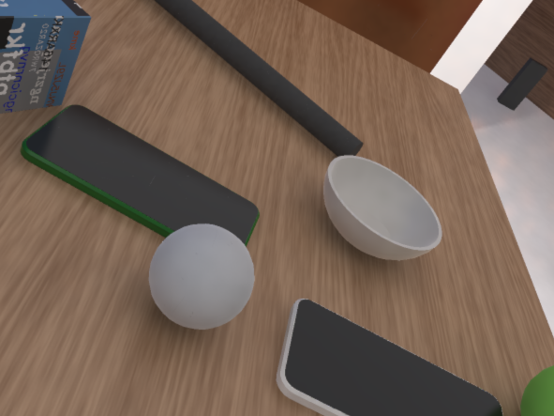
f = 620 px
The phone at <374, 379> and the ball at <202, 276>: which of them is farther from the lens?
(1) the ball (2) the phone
2
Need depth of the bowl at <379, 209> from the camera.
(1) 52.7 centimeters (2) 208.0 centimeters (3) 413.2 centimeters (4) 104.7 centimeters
1
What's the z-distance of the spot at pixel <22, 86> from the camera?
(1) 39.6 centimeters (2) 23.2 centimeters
1
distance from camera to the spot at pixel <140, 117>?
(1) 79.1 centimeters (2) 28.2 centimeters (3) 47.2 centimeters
3
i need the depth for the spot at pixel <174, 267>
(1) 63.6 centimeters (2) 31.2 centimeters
2
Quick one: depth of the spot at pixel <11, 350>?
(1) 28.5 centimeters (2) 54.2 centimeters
1
